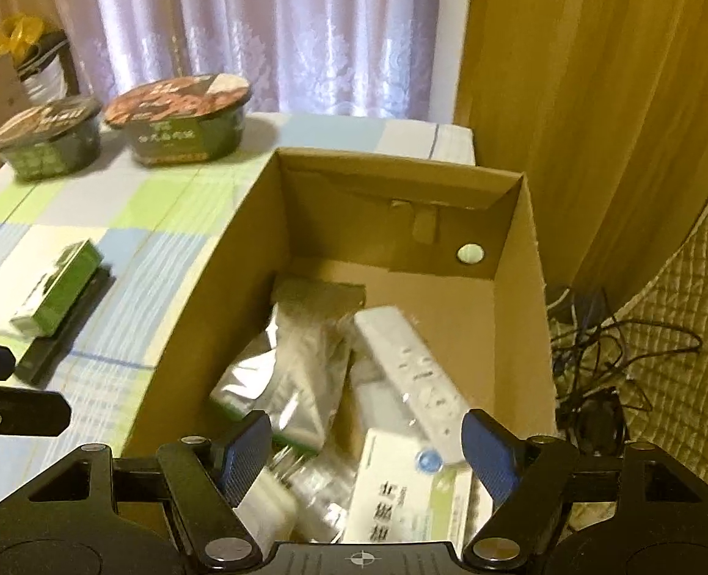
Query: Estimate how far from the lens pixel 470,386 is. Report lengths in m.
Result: Somewhere near 0.36 m.
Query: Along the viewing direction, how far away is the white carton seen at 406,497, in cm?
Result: Close to 25 cm.
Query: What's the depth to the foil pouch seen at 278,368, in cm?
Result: 30 cm.
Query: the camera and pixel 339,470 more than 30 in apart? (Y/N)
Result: N
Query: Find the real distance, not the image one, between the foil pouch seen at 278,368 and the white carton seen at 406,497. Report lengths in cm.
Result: Just about 12 cm.
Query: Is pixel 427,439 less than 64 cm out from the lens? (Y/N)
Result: Y
